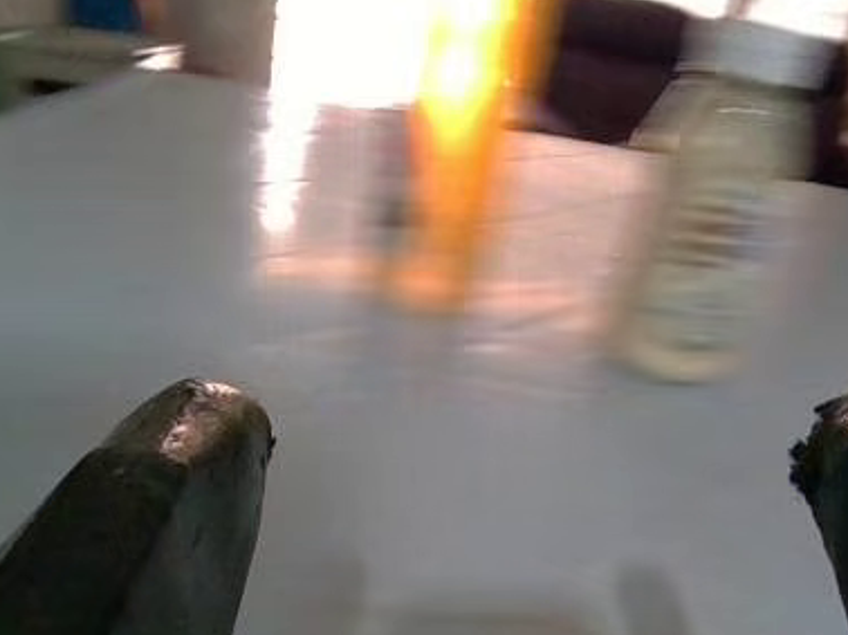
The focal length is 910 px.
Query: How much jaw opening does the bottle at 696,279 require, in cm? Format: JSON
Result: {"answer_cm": 4}
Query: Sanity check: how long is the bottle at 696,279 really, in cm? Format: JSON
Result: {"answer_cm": 13}
